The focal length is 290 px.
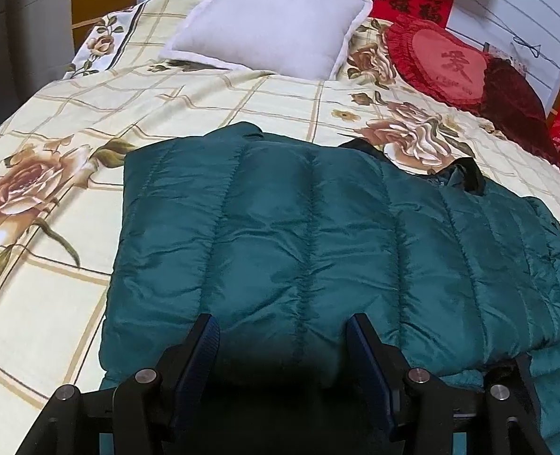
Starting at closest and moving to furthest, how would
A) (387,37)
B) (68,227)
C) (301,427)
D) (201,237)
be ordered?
(301,427) < (201,237) < (68,227) < (387,37)

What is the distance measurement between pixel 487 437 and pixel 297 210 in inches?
5.18

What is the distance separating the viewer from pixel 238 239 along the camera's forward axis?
138mm

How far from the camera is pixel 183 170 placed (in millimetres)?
166

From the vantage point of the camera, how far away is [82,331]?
0.468 ft

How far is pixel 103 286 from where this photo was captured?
169 mm

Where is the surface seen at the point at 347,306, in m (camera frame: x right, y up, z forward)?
(0.030, -0.035, 0.122)

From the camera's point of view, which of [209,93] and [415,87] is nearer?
[209,93]

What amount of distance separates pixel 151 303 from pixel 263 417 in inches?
2.78

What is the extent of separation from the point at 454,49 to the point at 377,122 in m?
0.701

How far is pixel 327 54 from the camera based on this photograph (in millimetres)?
563

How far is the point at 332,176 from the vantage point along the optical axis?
172 mm

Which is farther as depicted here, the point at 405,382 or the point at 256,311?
the point at 256,311

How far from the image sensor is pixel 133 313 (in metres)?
0.117

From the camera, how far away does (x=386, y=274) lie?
5.26 inches

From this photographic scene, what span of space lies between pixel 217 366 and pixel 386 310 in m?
0.079

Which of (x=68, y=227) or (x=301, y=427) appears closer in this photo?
(x=301, y=427)

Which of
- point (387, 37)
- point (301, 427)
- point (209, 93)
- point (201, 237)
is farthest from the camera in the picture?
point (387, 37)

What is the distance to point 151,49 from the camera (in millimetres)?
593

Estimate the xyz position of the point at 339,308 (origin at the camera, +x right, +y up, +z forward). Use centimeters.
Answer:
(2.6, -3.5, 12.1)

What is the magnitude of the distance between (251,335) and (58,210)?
21.8 cm

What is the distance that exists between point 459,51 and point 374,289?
1.039m

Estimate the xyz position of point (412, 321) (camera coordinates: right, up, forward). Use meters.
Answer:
(0.062, -0.043, 0.119)
